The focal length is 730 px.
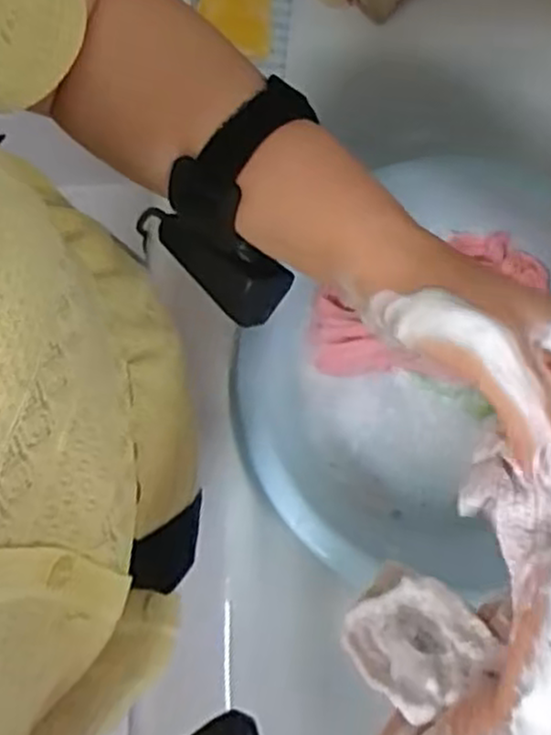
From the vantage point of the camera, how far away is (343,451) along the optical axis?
608 mm

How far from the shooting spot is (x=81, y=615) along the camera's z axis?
14.01 inches

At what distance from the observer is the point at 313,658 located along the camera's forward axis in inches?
22.91

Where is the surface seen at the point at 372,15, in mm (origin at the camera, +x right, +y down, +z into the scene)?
(78, -285, 538)

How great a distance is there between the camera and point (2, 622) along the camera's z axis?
0.299 m

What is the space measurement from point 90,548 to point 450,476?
12.75 inches

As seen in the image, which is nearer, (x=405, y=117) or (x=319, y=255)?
(x=319, y=255)

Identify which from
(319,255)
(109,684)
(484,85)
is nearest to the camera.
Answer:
(319,255)

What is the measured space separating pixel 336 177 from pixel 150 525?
22.4cm

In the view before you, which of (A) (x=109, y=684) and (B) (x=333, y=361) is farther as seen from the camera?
(B) (x=333, y=361)

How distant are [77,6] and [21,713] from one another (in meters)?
0.287

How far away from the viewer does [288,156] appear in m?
0.292

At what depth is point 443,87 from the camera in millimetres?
573

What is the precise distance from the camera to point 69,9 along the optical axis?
283 millimetres

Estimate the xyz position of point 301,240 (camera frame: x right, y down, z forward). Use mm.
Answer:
(11, -53, 295)

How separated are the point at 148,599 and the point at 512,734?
235mm

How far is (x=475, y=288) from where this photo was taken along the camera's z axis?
0.265 meters

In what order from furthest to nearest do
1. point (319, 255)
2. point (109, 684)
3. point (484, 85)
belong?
point (484, 85) > point (109, 684) > point (319, 255)

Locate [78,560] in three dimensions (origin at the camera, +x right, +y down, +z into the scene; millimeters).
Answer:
(-79, 74, 337)

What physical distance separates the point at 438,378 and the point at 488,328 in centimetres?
36.8

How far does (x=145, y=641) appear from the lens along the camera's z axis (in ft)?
1.438

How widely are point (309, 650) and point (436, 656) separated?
306 mm
